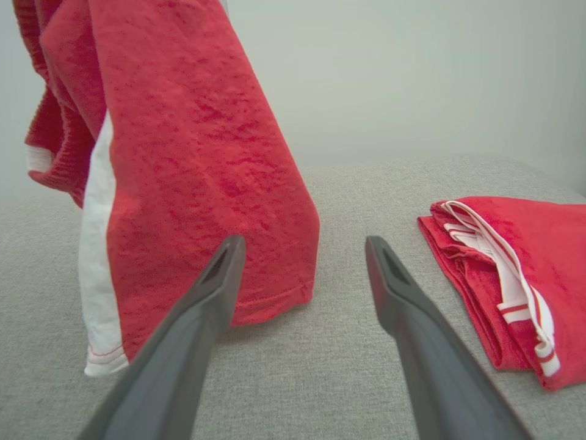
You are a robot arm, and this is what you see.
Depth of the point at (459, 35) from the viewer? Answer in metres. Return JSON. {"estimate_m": 0.612}
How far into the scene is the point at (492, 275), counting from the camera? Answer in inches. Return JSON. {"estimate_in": 9.2}
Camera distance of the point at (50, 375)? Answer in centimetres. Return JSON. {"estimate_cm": 20.6}
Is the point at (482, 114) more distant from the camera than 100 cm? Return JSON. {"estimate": false}
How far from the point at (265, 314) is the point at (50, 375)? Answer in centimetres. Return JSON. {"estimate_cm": 16.0}
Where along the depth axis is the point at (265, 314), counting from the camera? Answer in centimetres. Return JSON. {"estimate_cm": 21.0}
